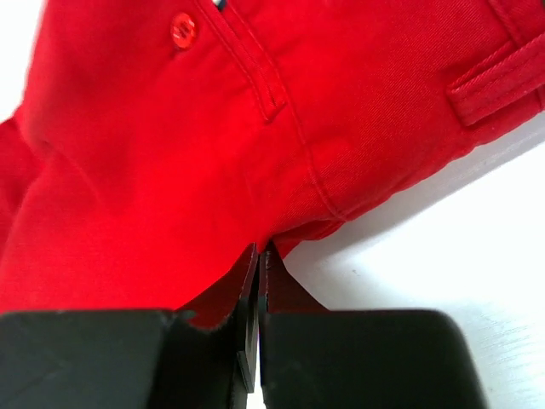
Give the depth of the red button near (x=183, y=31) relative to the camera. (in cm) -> 15.5 centimetres.
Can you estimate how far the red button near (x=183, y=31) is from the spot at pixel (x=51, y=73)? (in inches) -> 3.3 inches.
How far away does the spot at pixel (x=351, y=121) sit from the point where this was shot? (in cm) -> 12.1 centimetres.
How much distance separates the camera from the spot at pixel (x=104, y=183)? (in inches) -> 7.6 inches.
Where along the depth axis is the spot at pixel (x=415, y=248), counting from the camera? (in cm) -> 14.7 centimetres.
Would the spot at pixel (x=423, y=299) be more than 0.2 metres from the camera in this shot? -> No.
